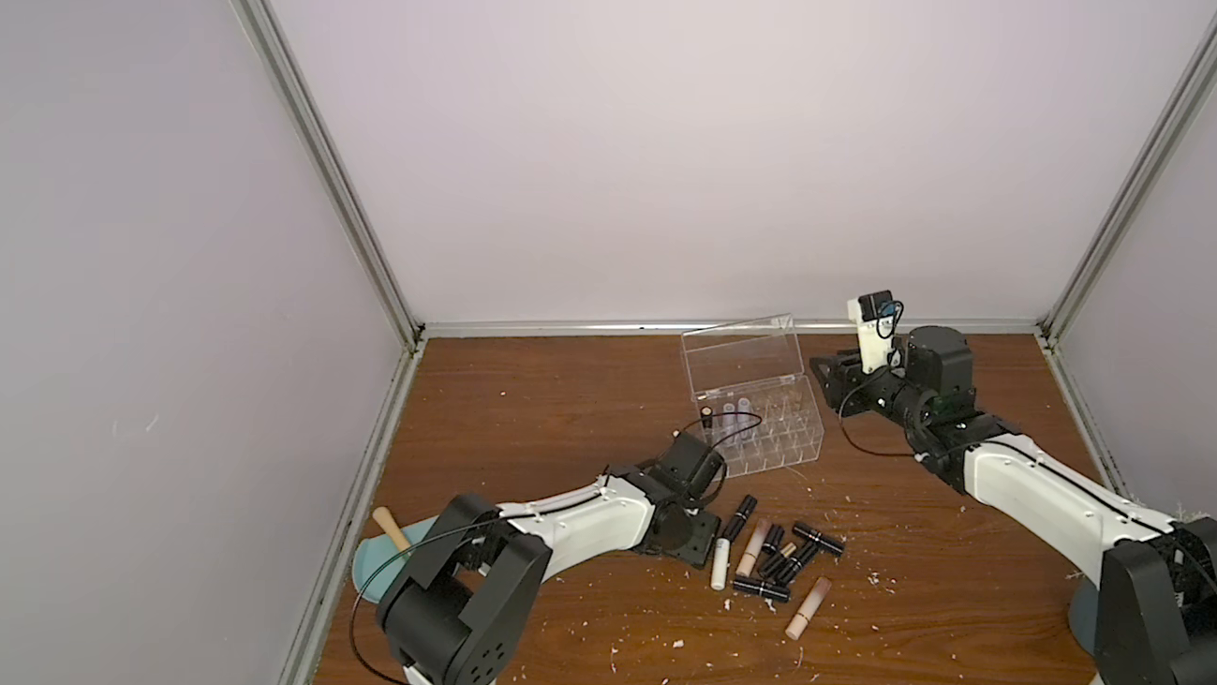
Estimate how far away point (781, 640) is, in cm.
87.6
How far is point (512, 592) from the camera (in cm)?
48.8
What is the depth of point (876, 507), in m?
1.00
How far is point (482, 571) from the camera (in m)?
0.55
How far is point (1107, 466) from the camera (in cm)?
110.9
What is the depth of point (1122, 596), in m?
0.47
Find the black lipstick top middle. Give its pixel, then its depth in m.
(748, 505), 0.987 m
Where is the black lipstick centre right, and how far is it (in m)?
(784, 576), 0.917 m
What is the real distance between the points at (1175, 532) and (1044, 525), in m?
0.10
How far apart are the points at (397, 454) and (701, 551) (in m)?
0.55
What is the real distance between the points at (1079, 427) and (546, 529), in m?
0.96
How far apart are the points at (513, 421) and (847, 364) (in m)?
0.58
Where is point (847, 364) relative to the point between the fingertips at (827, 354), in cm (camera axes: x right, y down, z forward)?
0.2, 1.7, -10.4
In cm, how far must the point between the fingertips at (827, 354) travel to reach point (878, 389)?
12.9
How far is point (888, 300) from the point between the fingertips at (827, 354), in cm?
13.9
